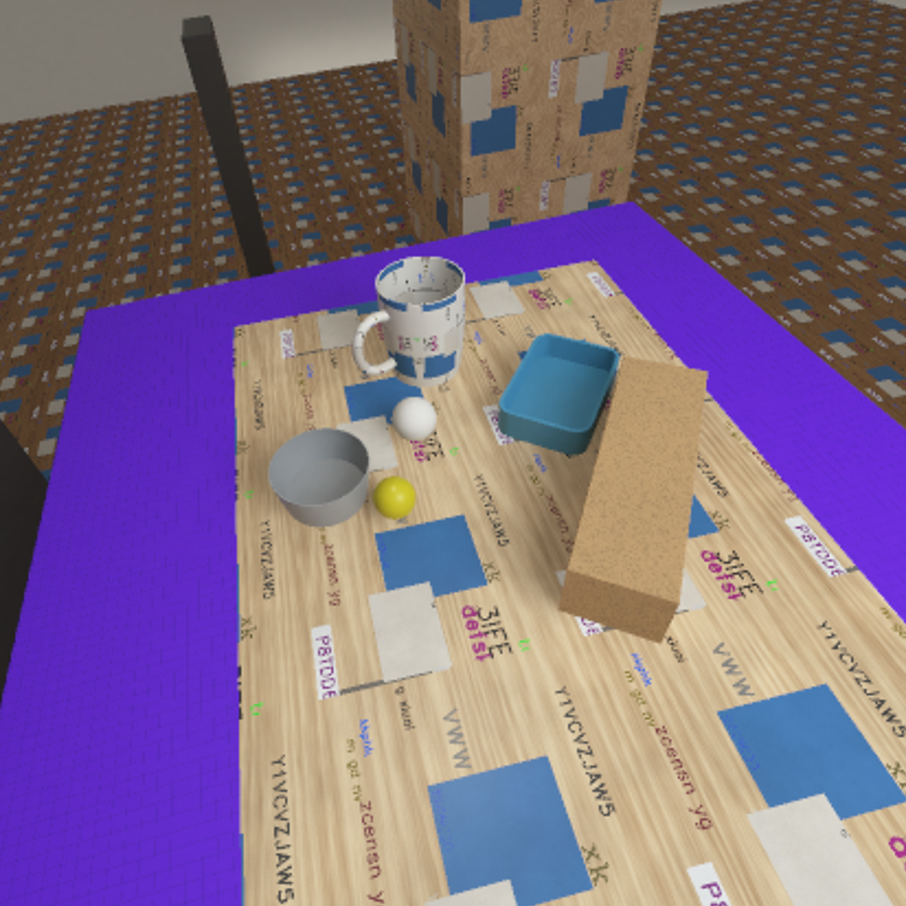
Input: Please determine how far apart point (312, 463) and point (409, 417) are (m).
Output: 0.095
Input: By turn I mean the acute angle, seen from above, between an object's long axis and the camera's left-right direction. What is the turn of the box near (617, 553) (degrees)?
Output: 70
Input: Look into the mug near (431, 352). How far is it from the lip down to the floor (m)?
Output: 0.094
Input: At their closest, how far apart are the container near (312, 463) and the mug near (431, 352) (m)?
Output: 0.075
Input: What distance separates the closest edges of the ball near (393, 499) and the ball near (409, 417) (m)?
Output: 0.050
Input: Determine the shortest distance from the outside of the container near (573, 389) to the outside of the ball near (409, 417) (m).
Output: 0.056
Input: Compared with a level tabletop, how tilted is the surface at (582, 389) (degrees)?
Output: 0
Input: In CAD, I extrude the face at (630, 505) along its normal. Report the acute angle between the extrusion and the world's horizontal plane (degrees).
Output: 90
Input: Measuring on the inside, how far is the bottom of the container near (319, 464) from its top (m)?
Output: 0.033
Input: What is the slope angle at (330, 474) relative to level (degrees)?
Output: 0
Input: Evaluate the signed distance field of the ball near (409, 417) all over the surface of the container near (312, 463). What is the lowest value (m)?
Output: 0.040
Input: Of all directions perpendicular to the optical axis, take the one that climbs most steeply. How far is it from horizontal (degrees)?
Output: 42
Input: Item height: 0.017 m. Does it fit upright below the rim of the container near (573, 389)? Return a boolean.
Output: True
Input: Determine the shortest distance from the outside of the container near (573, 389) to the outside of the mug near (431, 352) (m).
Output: 0.060
